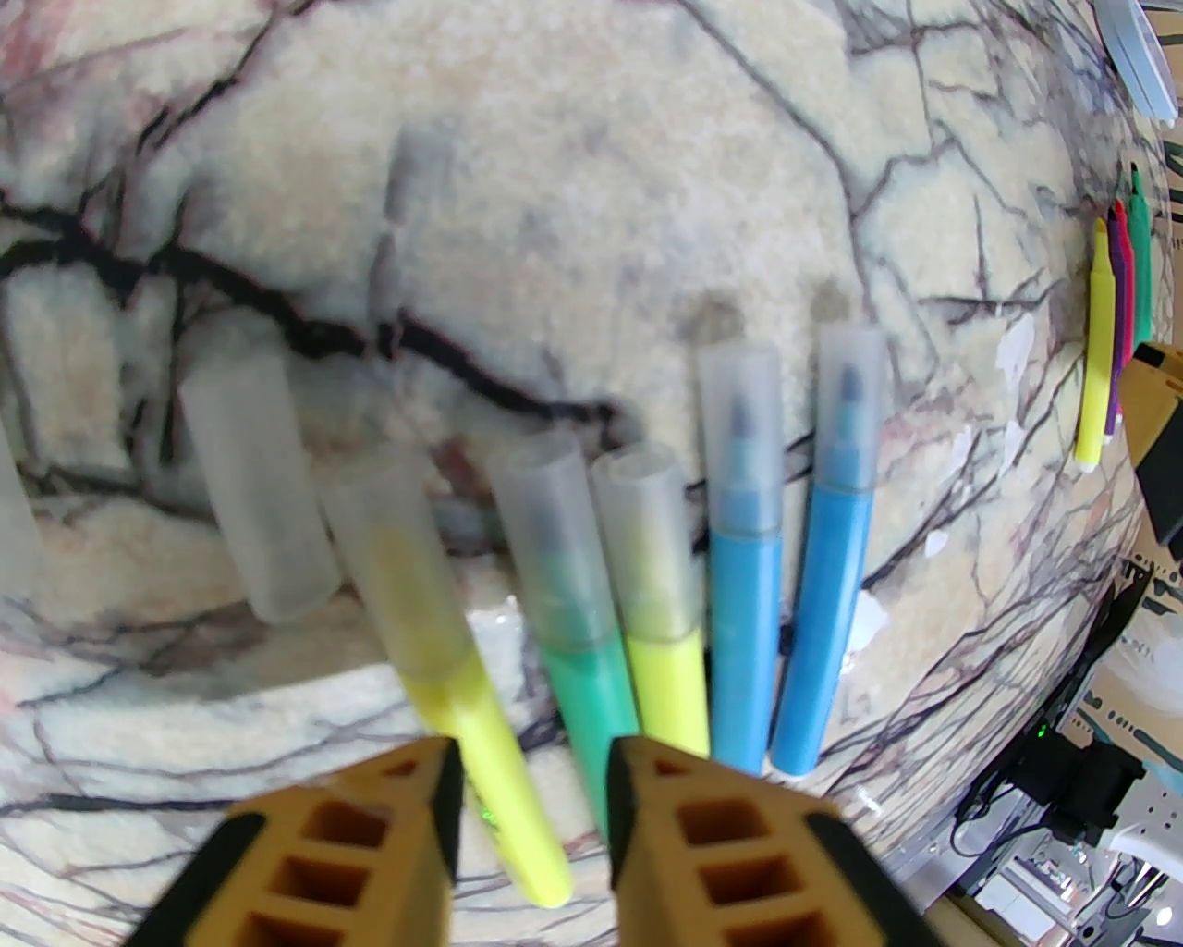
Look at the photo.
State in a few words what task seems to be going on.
Capping or sorting markers

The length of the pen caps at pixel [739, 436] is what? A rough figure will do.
Roughly 37 millimetres

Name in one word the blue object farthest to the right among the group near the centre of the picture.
Marker

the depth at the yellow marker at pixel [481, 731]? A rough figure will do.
Roughly 102 millimetres

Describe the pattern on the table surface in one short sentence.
The surface has a cream marble-like pattern with dark, branching veins.

